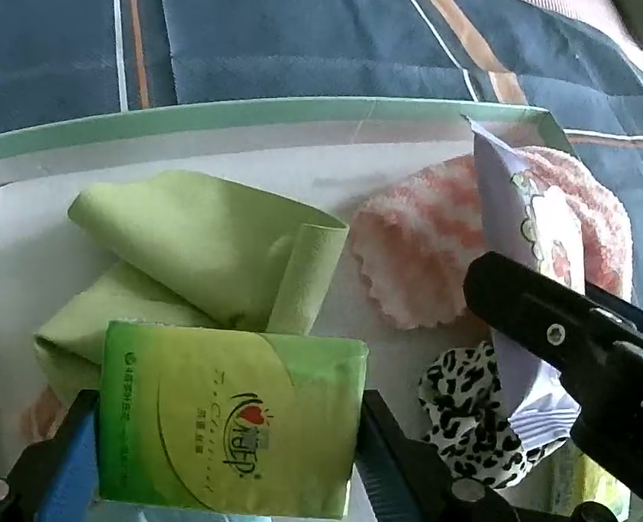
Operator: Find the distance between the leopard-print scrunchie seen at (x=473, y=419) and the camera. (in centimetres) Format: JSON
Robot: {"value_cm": 15.4}
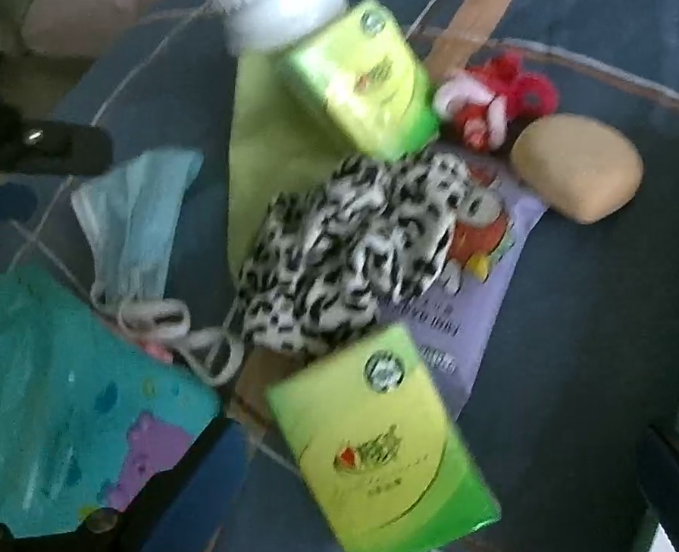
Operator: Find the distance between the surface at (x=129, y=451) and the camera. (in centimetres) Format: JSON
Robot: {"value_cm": 13.3}
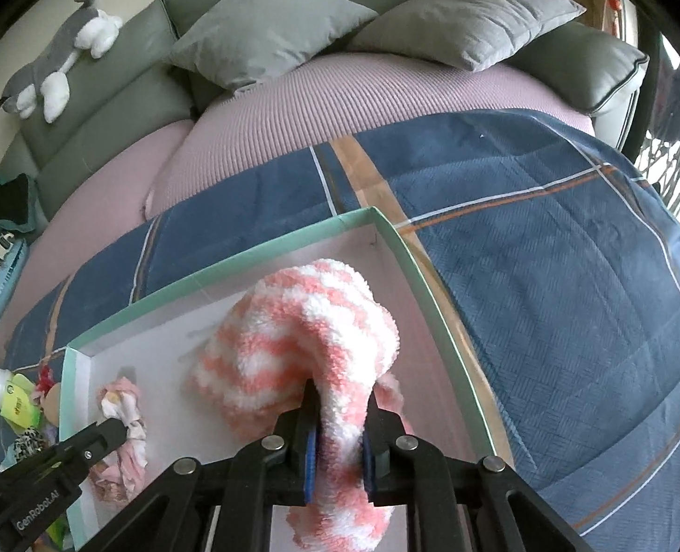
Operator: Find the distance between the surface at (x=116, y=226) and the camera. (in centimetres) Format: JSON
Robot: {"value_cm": 36.1}
